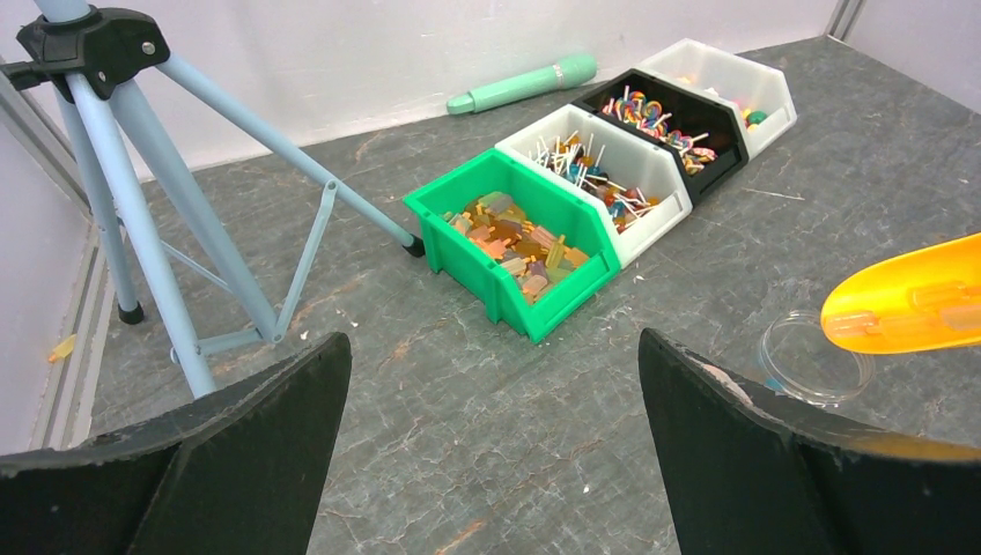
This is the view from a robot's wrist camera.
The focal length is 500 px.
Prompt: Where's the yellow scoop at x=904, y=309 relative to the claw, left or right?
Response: Right, no doubt.

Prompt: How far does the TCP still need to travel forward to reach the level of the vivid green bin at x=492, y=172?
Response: 34.1 cm from the fingertips.

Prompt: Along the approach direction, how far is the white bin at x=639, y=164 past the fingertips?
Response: The white bin at x=639, y=164: 35.6 cm.

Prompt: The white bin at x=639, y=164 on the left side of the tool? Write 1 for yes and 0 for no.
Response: 0

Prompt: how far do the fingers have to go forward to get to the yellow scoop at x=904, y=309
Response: Around 9.1 cm forward.

